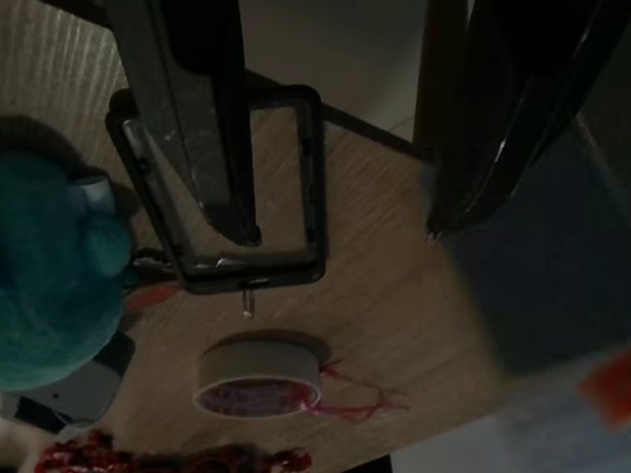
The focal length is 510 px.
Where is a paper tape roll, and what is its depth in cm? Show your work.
Pixel: (257, 373)
Endpoints: (199, 379), (319, 379)
Size in pixels = 319 - 199 = 120 px
Physical size: about 8.3 cm
Depth = focal length * physical size / size in pixels = 510 * 8.3 / 120 = 35.3 cm
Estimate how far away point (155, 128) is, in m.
0.073
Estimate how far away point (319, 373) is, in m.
0.368
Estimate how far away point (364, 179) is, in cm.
21.2
